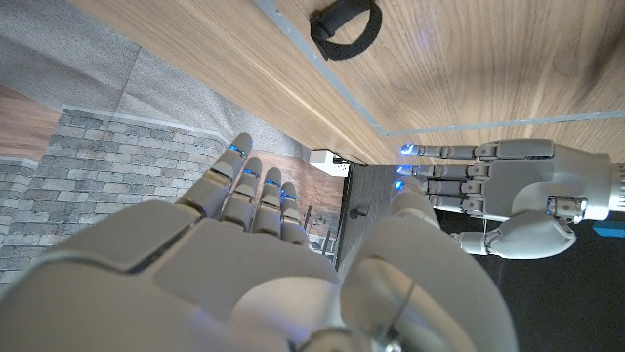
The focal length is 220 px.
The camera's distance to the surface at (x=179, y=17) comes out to 29.4 cm.
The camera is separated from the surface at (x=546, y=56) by 23.6 cm.
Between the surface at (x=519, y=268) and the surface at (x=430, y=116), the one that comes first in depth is the surface at (x=430, y=116).
